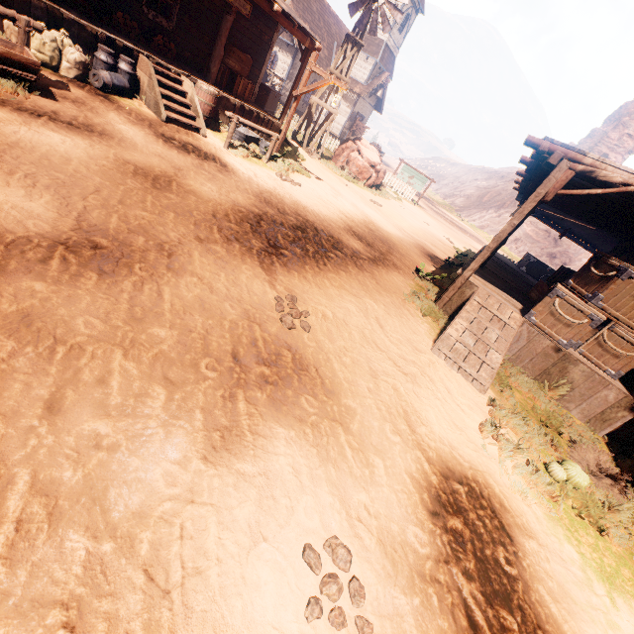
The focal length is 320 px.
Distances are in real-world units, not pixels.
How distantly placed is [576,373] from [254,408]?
22.1 ft

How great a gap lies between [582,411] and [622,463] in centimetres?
102

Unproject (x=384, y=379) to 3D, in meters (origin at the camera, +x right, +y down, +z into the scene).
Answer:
(0.87, 0.81, 4.07)

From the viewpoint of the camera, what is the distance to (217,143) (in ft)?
30.0

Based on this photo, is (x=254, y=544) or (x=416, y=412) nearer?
(x=254, y=544)

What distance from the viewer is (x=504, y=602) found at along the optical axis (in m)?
2.50

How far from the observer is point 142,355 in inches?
101

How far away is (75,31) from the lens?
7.20m

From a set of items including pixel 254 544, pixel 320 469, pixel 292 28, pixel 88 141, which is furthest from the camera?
pixel 292 28

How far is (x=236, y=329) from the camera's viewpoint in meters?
3.38

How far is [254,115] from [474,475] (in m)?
12.5

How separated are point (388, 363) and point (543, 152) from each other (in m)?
4.97

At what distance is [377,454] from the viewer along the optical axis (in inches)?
119

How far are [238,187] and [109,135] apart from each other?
2402 millimetres

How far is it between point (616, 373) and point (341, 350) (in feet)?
20.0

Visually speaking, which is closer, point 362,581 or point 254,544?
point 254,544

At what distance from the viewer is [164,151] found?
21.1 feet

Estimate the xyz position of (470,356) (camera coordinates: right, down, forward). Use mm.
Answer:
(2703, 691, 5598)

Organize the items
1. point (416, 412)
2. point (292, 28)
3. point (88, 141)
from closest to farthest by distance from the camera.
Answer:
1. point (416, 412)
2. point (88, 141)
3. point (292, 28)

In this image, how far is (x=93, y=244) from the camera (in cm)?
328

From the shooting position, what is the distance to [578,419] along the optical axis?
6469 mm

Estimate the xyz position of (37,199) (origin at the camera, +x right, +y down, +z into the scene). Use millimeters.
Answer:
(-2957, -1240, 3350)

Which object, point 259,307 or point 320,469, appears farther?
point 259,307
